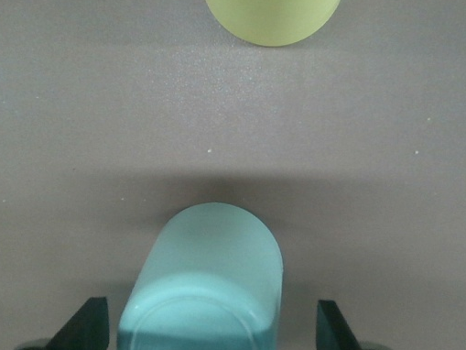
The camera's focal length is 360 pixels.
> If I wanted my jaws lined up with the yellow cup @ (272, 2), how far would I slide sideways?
right by 1.0 inches
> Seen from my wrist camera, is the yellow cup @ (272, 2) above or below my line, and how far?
up by 5.3 inches
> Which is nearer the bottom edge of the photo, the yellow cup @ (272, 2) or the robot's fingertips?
the robot's fingertips
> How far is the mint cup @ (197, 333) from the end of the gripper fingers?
1.9 inches
